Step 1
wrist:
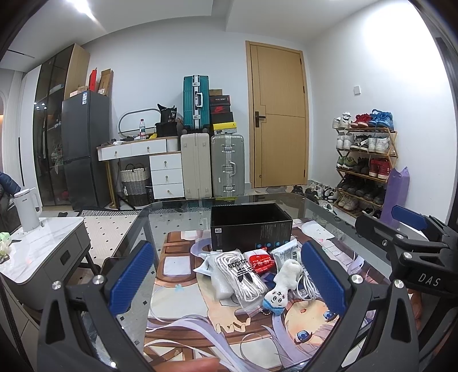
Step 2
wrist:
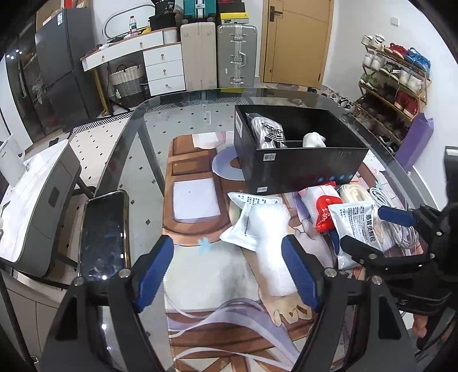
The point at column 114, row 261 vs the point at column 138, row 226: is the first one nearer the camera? Yes
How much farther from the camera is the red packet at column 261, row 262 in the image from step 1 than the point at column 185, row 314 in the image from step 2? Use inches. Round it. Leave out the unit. 7
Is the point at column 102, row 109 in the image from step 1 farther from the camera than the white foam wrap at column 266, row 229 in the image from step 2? Yes
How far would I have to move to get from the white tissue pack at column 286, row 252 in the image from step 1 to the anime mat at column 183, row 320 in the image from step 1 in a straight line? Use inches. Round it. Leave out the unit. 8
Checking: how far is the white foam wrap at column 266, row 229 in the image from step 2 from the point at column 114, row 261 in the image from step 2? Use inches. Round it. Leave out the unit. 7
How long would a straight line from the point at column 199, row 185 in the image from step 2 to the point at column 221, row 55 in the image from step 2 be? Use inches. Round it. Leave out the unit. 59
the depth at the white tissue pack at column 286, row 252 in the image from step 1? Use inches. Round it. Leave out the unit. 10
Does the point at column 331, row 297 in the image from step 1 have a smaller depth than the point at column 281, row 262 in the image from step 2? Yes
